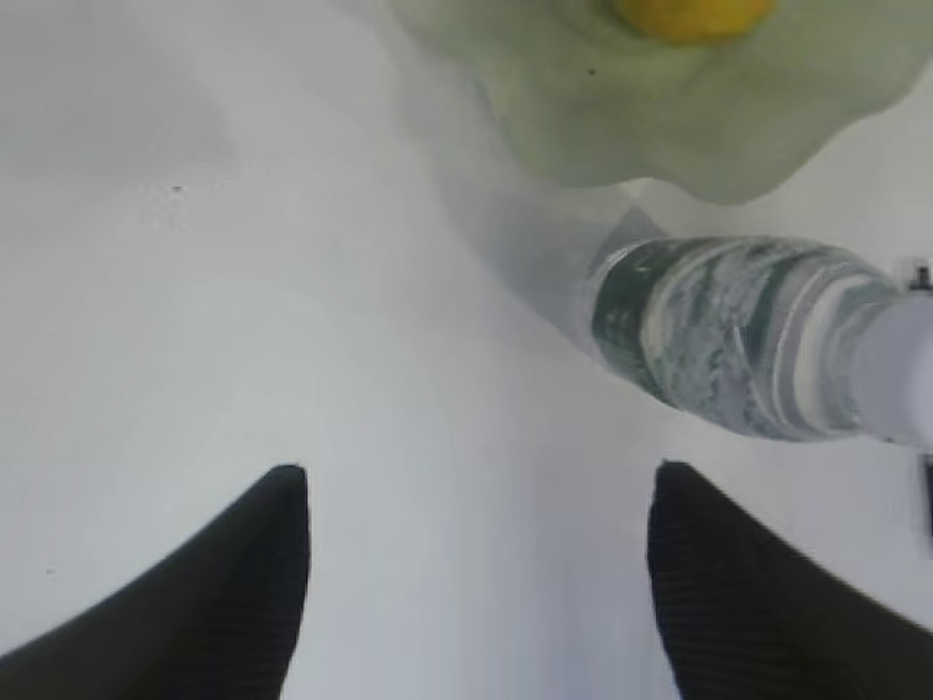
The bottle lies roughly 9.6 cm from the fingertips.
Along where the gripper points, the separation between its tips and the pale green plate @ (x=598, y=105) is 20.9 cm.
To point straight at the pale green plate, the robot's hand shifts in its camera picture up.
